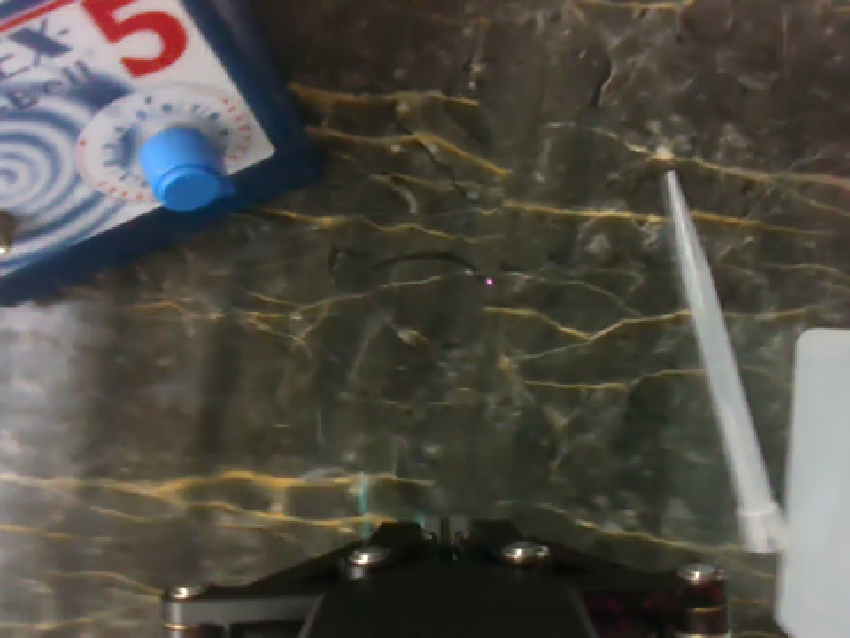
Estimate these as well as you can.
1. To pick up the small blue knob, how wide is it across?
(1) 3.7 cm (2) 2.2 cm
(2)
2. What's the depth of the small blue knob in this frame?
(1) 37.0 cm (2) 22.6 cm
(2)
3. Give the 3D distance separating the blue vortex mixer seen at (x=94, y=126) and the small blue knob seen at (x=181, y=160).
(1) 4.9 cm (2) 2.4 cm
(2)
